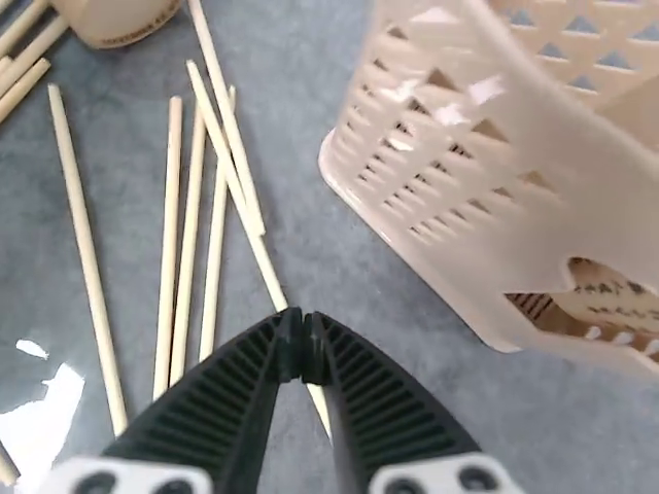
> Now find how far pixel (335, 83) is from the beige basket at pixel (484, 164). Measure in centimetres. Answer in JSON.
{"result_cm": 14}
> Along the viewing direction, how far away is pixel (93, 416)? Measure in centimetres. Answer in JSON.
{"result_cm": 21}
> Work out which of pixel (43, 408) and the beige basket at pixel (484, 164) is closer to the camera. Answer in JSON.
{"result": "beige basket at pixel (484, 164)"}
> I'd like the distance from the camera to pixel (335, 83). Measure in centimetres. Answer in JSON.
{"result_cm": 24}
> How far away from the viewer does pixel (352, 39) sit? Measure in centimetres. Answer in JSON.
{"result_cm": 24}
